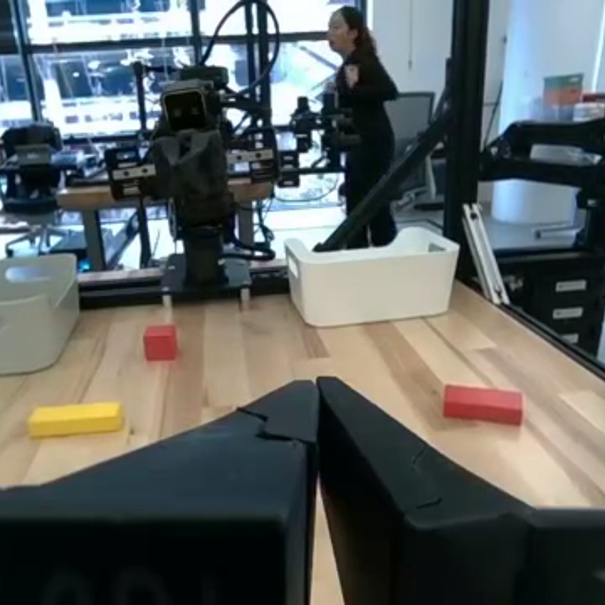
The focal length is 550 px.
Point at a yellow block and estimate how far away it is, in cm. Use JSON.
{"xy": [59, 420], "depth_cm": 45.0}
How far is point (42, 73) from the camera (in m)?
3.69
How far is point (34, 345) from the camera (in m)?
0.56
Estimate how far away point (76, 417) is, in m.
0.45
